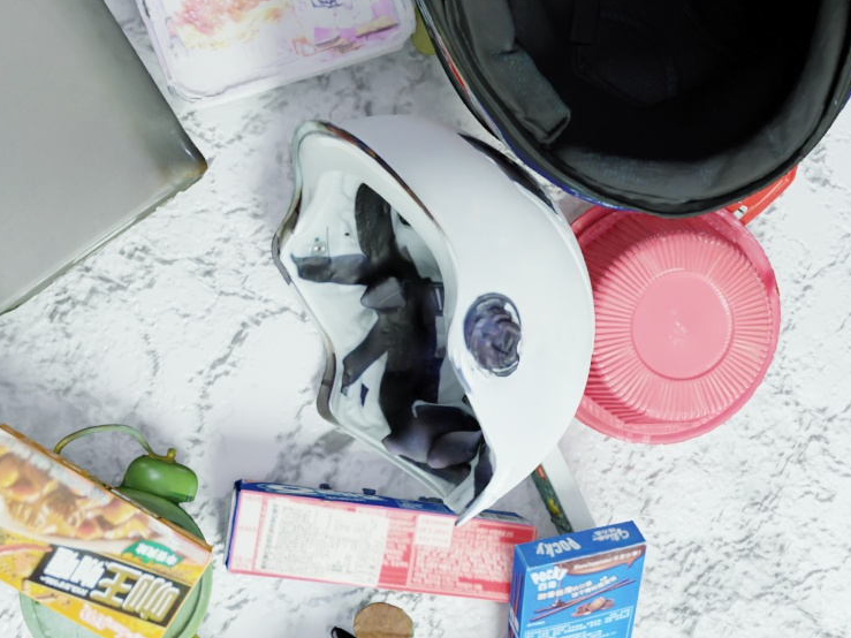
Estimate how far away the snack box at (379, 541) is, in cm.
72.2
